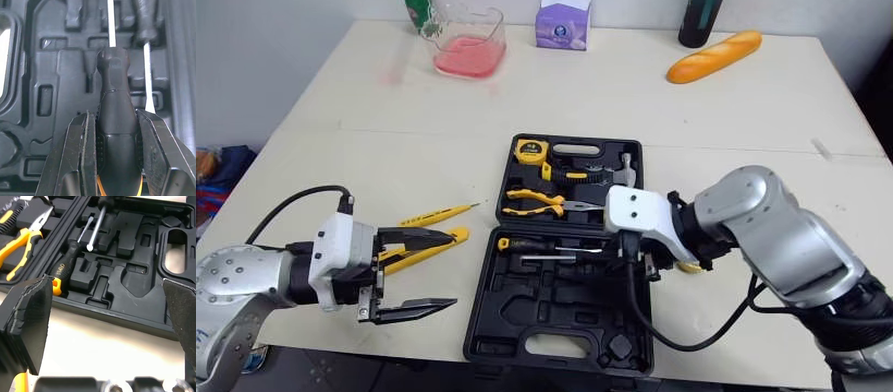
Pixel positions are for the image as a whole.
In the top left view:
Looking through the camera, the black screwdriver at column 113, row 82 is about 87 mm away.
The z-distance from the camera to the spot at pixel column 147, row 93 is 134 mm.
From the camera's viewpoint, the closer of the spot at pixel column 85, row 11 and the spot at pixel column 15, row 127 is the spot at pixel column 15, row 127.
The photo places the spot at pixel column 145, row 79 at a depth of 135 mm.
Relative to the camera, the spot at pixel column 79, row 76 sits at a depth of 140 mm.
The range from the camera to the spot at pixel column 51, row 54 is 149 mm.
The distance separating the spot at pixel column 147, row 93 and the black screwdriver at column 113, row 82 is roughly 58 mm.
